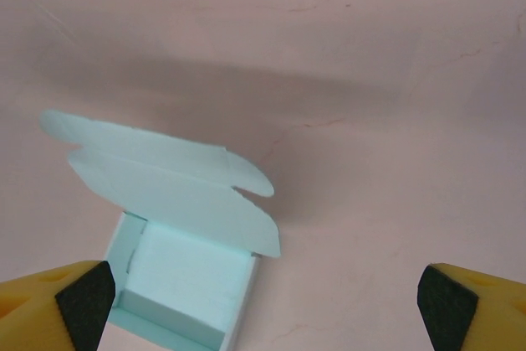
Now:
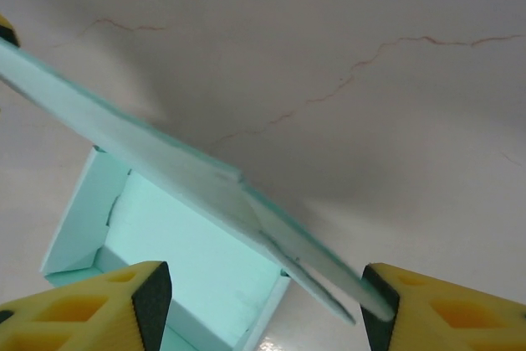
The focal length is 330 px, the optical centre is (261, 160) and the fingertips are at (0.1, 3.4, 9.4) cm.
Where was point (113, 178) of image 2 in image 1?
[132, 235]
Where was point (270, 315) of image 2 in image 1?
[244, 294]
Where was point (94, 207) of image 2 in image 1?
[119, 261]
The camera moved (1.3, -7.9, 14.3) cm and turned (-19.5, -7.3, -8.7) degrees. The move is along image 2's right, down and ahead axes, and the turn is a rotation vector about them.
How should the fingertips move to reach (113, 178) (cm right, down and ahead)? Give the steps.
In image 1: (132, 235)
Lens distortion: small
Corrected for the turn = (132, 235) rotated by (19.5, 7.3, 8.7) degrees = (179, 105)
Disparity in y = 105 - 178 = -73 px
Pixels from centre = 105 - 160 = -55 px
Depth = (focal length * move down - pixels from centre * move ahead) / disparity = (330 * (-7.9) - (-55) * 14.3) / (-73) = (-2607 - (-786.5)) / (-73) = -1820.5 / (-73) = 24.9 cm
Right of the camera = (x - centre x) * depth / focal length = (113 - 261) * 24.9 / 330 = -11.2 cm
Down from the camera = (y - centre y) * depth / focal length = (178 - 160) * 24.9 / 330 = 1.4 cm
From the fingertips = (right, down, depth) - fingertips = (-11.2, 1.4, 24.9) - (0.1, 3.4, 9.4) = (-11.3, -2.0, 15.5) cm
Would the fingertips close on that exact spot? no
